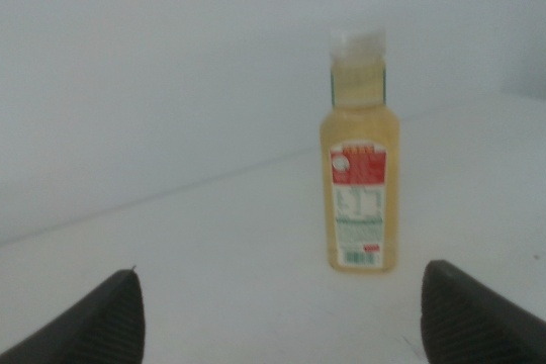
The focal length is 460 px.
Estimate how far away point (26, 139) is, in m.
0.49
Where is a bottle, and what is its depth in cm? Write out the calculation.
Pixel: (360, 126)
Edges: (322, 151), (397, 151)
Apparent size = 397 - 322 = 75 px
Real size ~ 5.8 cm
Depth = focal length * real size / apparent size = 460 * 5.8 / 75 = 35.6 cm
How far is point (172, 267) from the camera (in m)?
0.45
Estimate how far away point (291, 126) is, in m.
0.64
